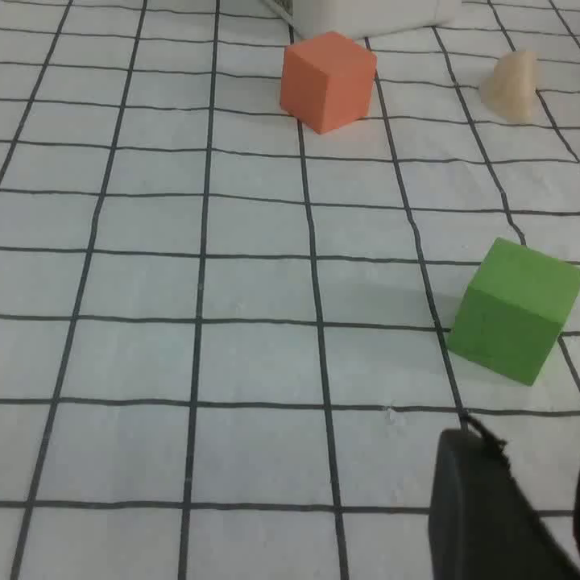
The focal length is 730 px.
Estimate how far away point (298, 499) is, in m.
0.239
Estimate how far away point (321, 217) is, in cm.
34.4
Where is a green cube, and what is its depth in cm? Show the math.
Location: (514, 310)
Opposite edges: (487, 368), (539, 252)
Span in pixels = √((539 − 487)² + (368 − 252)²) = 127 px
Actual span ≈ 4.8 cm
Depth = focal length × actual span / span in pixels = 730 × 4.8 / 127 = 27.6 cm
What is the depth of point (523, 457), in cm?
25.8
